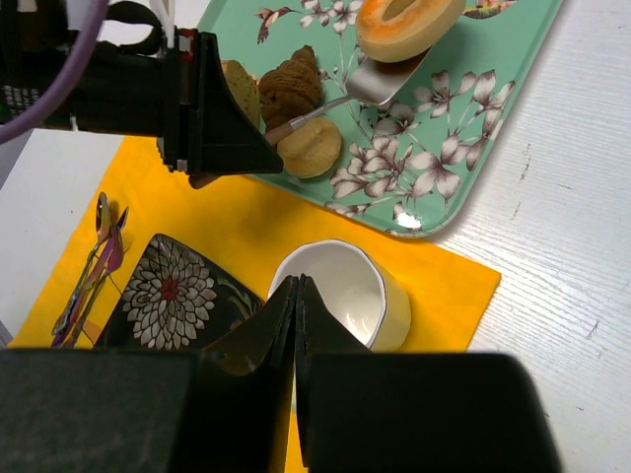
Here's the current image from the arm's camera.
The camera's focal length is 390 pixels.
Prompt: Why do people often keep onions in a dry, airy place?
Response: Dry, moving air helps keep onions from rotting or sprouting.

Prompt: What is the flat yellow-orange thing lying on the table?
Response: It is a cloth or placemat.

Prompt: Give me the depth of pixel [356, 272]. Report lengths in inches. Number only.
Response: 11.6

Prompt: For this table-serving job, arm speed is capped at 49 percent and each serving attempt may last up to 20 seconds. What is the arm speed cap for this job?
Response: The arm speed is capped at 49 percent.

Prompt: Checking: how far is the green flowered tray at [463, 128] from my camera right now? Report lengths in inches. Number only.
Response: 13.8

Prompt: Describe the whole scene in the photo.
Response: A white table has a yellow-orange cloth on it, with a white cup, a dark flower-patterned dish and some utensils. A green flowered tray holds pieces of bread, and a black robot gripper at the upper left holds a utensil with a ring-shaped bread on it. Another black gripper reaches in from the bottom edge.

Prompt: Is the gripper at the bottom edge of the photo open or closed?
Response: It looks closed.

